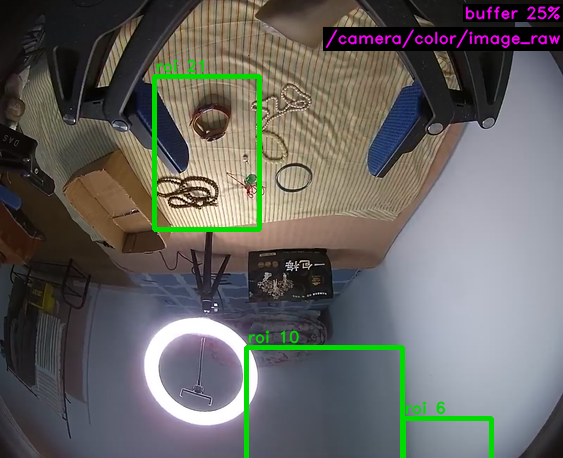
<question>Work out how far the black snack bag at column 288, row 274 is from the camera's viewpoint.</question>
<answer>About 59.3 centimetres.</answer>
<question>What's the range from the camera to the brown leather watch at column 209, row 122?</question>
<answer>About 29.4 centimetres.</answer>
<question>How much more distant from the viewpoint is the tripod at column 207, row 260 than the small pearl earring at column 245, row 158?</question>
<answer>About 16.5 centimetres.</answer>
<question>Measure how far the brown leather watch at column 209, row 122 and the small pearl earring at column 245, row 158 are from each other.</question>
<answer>About 9.0 centimetres.</answer>
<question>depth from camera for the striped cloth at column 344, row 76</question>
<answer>About 24.3 centimetres.</answer>
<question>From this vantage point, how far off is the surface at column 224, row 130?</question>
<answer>About 29.3 centimetres.</answer>
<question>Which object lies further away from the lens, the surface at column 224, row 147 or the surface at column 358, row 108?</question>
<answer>The surface at column 224, row 147.</answer>
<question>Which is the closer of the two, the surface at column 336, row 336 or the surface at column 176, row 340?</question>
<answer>The surface at column 176, row 340.</answer>
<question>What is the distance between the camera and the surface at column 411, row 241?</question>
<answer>About 54.2 centimetres.</answer>
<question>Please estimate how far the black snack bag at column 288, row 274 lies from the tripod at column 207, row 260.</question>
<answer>About 22.1 centimetres.</answer>
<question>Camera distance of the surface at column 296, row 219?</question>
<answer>About 51.6 centimetres.</answer>
